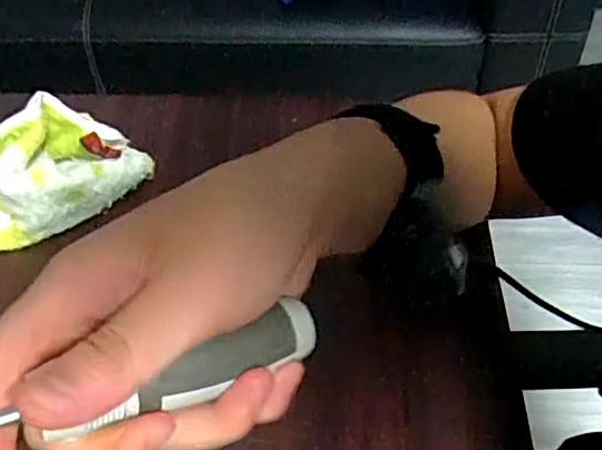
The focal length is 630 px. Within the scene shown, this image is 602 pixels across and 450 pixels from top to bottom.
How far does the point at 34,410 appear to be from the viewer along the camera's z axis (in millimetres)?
150

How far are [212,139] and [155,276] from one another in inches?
17.49

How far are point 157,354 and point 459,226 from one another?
0.260 meters

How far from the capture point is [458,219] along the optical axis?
0.385m

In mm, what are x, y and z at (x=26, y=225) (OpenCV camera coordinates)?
(-185, 1, 438)

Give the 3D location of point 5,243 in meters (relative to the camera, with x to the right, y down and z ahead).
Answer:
(-0.203, 0.014, 0.446)

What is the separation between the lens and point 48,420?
151 mm

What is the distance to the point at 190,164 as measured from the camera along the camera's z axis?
2.064 feet

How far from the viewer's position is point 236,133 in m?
0.602

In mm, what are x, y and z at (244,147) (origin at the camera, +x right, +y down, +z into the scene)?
(-52, -73, 611)

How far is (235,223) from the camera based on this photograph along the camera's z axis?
20.4 centimetres

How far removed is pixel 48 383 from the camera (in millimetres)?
155

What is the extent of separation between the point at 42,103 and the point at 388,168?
0.890 ft

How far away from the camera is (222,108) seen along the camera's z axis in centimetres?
58.1

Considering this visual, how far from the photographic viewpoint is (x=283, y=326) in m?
0.208

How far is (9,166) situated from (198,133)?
21.3 centimetres

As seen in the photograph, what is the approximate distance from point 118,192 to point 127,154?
0.028 meters

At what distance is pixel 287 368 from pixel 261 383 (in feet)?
0.037
